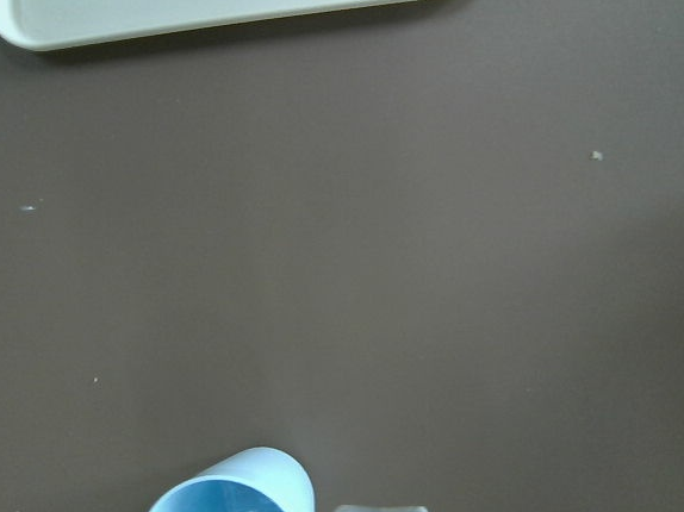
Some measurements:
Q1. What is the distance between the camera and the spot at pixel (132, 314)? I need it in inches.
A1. Estimated at 12.8 inches.

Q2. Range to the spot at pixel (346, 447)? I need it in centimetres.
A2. About 30.8 centimetres from the camera.

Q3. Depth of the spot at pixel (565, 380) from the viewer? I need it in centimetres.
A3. Estimated at 30.0 centimetres.

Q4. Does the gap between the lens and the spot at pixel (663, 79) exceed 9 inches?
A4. Yes.

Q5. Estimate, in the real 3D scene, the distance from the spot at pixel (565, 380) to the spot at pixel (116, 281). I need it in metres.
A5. Roughly 0.263 metres.

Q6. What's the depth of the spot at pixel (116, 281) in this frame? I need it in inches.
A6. It's roughly 12.8 inches from the lens.

